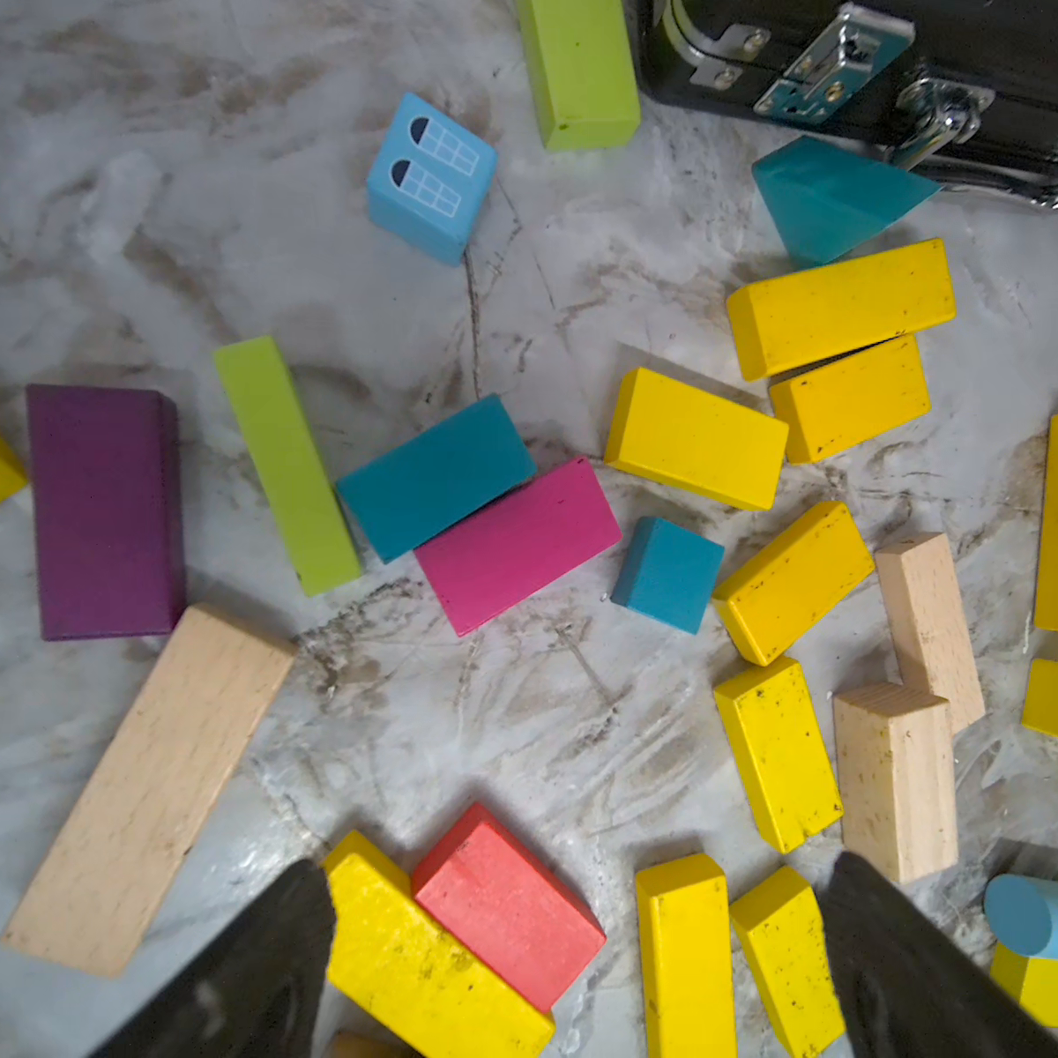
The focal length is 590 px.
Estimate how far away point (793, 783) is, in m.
0.215
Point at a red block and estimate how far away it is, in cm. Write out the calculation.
Position in the image: (507, 902)
Opposite edges: (437, 844), (582, 972)
Size in the image = √((582 − 437)² + (972 − 844)²) = 193 px
Physical size ≈ 6.2 cm
Depth = focal length × physical size ÷ size in the image = 590 × 6.2 ÷ 193 = 19.0 cm
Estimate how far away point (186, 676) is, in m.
0.156
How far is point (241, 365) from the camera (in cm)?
14.4
